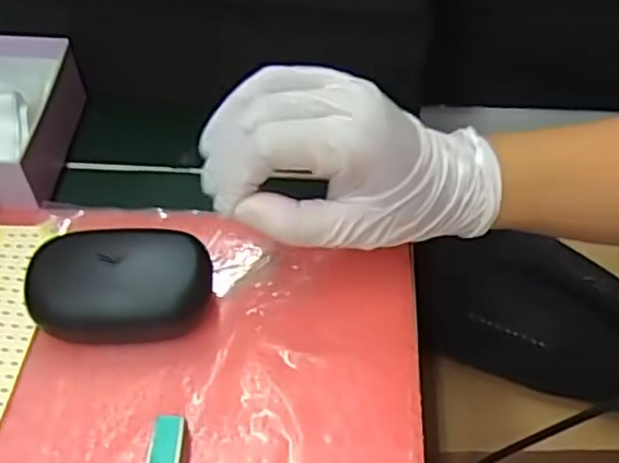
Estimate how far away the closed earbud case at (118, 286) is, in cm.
33.4
